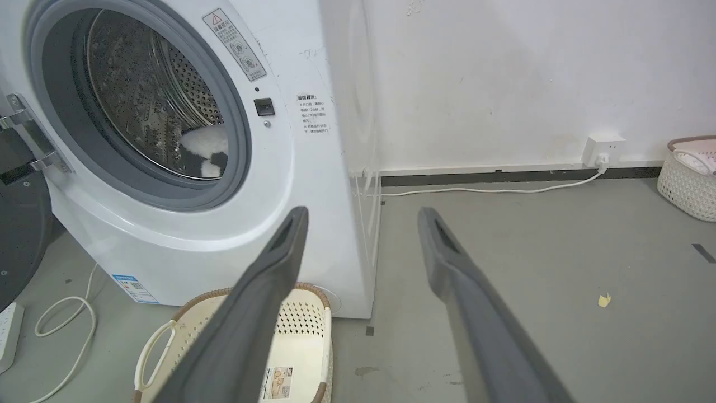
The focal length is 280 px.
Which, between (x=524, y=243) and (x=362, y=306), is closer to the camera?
(x=362, y=306)

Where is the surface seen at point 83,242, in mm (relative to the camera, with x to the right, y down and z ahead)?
(-575, 97, 557)

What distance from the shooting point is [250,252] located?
0.488 meters

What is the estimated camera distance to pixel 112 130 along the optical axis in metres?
0.500

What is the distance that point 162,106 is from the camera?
61.7 centimetres

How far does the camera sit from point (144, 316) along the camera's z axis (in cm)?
68.7

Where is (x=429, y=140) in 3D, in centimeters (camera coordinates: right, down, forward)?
(23.7, -18.3, 87.6)

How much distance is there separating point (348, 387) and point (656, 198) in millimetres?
1032

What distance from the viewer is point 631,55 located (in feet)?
2.244

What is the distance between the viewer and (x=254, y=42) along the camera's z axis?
30.5 centimetres

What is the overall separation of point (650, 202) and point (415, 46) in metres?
0.840

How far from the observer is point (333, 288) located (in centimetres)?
52.0

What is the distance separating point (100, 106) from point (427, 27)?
74.3 centimetres

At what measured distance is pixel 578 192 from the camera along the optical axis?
2.782 feet

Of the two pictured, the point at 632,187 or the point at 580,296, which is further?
the point at 632,187

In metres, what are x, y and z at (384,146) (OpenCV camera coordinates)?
(0.097, -0.169, 0.909)

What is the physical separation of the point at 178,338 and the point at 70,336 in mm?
454

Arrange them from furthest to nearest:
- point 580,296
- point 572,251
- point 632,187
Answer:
point 632,187 > point 572,251 > point 580,296

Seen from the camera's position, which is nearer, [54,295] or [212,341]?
[212,341]

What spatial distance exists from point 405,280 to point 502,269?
241 mm

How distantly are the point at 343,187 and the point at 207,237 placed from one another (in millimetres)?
306

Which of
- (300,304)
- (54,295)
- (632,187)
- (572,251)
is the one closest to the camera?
(300,304)

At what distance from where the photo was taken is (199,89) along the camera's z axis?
25.50 inches
